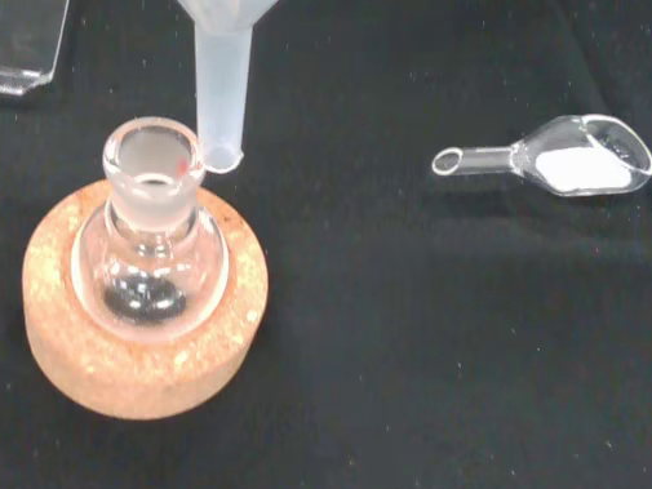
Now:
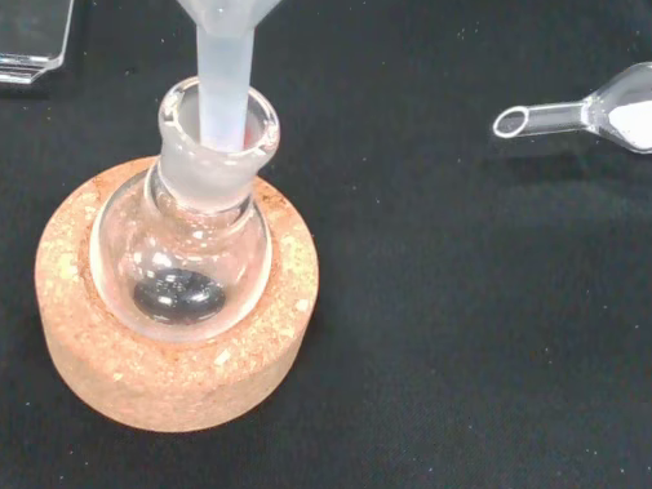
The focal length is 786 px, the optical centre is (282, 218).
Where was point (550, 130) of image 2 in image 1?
[481, 171]
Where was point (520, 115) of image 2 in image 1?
[455, 156]
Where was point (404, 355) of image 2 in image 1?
[338, 363]
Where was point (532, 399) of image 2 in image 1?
[443, 406]
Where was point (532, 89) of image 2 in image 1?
[473, 130]
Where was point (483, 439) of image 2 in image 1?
[399, 438]
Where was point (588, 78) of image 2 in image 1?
[522, 123]
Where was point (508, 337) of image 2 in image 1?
[428, 352]
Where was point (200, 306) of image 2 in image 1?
[164, 311]
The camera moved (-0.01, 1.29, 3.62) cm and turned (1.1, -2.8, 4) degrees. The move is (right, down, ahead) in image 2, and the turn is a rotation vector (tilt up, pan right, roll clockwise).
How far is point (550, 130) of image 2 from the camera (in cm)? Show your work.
Match in image 1: (481, 171)
Lens distortion: small
Corrected for the turn = (481, 171) rotated by (-1.1, 2.8, -4) degrees = (519, 170)
Shift in y = 170 - 130 = 40 px
Pixels from centre = 170 - 218 = -48 px
Depth = (focal length * move down - pixels from centre * move ahead) / shift = (786 * 1.29 - (-48) * 3.62) / 40 = (1013.94 - (-173.76)) / 40 = 1187.7 / 40 = 29.7 cm
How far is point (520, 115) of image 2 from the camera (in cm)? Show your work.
Match in image 1: (455, 156)
Lens distortion: small
Corrected for the turn = (455, 156) rotated by (-1.1, 2.8, -4) degrees = (491, 157)
Shift in y = 157 - 115 = 42 px
Pixels from centre = 157 - 218 = -61 px
Depth = (focal length * move down - pixels from centre * move ahead) / shift = (786 * 1.29 - (-61) * 3.62) / 42 = (1013.94 - (-220.82)) / 42 = 1234.76 / 42 = 29.4 cm
